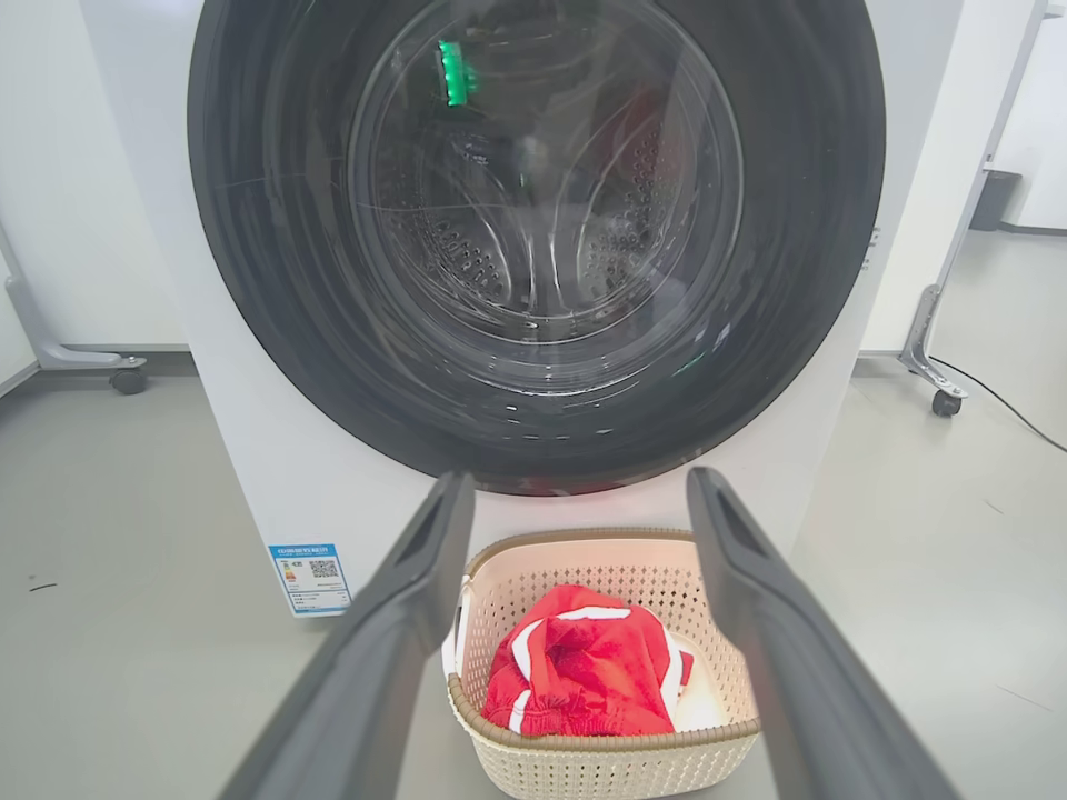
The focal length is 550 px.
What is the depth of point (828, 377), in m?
0.499
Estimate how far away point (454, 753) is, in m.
0.490
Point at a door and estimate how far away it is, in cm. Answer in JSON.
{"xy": [538, 243], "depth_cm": 45.3}
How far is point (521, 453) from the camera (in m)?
0.453
